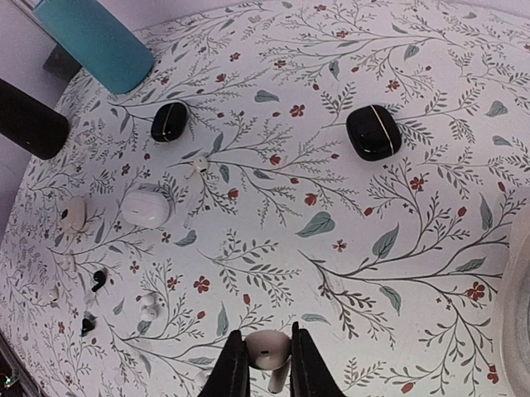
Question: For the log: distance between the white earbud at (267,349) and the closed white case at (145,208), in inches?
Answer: 9.5 inches

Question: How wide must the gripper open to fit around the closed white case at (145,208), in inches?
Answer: 1.6 inches

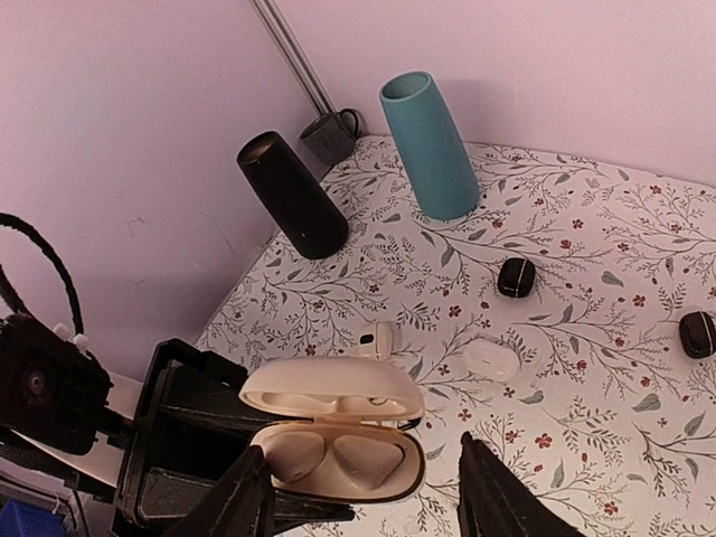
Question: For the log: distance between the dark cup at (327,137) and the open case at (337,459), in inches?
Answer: 29.1 inches

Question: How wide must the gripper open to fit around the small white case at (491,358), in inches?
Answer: 1.6 inches

